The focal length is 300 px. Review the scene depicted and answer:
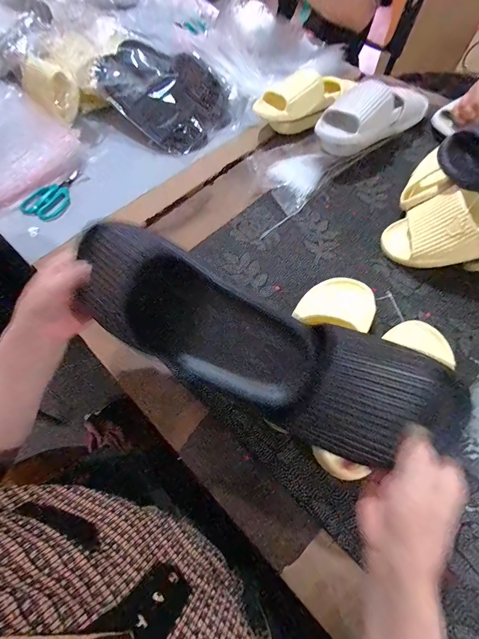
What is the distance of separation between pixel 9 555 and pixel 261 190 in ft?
1.988

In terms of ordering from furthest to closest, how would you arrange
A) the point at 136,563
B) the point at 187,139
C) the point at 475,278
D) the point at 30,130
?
the point at 30,130 → the point at 187,139 → the point at 475,278 → the point at 136,563

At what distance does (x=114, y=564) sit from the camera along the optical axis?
0.243 meters

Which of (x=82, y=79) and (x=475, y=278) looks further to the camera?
(x=82, y=79)

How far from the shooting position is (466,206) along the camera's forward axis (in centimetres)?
42.0

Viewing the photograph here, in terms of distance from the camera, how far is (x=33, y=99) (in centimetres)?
71.9

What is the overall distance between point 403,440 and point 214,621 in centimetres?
21.6

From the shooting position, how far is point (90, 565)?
230mm

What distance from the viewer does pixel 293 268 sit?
1.702 ft

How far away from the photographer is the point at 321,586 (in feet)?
1.060

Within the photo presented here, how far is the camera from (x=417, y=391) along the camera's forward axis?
24.6 cm

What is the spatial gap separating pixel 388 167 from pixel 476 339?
392 millimetres

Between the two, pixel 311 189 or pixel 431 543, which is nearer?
pixel 431 543

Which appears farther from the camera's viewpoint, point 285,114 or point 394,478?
point 285,114

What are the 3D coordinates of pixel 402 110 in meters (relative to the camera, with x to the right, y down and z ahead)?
(0.332, -0.427, 0.614)

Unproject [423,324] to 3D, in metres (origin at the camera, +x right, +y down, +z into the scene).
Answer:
(0.273, 0.007, 0.448)

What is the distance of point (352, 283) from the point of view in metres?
0.481

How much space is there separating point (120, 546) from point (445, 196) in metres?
0.584

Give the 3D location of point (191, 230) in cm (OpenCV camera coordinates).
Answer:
(-9.3, -17.4, 59.0)

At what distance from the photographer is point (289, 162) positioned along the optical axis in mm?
611

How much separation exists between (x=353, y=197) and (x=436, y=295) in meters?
0.245

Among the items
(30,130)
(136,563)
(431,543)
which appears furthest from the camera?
(30,130)

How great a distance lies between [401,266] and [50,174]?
69.8cm
